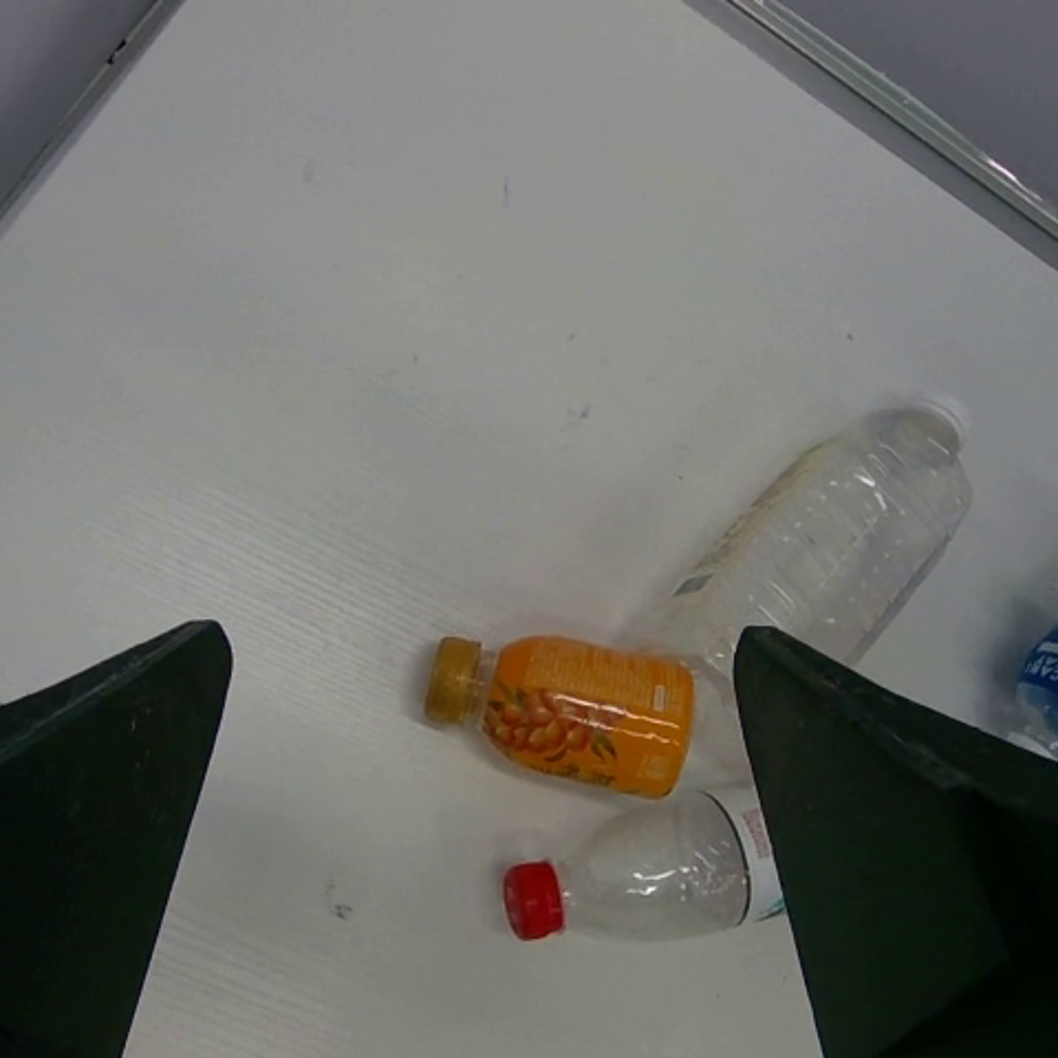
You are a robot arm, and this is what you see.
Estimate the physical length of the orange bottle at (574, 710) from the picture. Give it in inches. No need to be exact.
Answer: Estimated 4 inches.
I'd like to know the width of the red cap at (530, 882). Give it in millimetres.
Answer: My estimate is 25 millimetres.
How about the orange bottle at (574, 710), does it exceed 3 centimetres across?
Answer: yep
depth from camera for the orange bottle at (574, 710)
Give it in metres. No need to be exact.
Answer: About 0.37 metres from the camera.
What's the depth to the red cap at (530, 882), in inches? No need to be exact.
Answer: The red cap at (530, 882) sits about 15 inches away.
